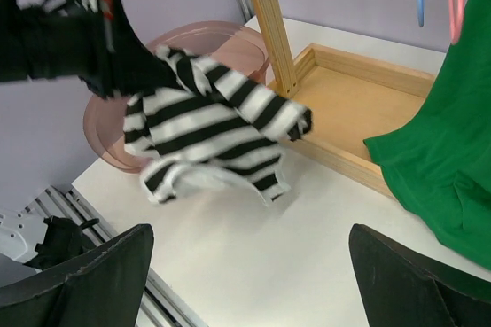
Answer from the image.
left or right the striped cloth seen at (x=210, y=132): Left.
fingertips → the green garment seen at (x=470, y=172): 410 mm.
axial distance tip to the striped cloth seen at (x=210, y=132): 246 mm.
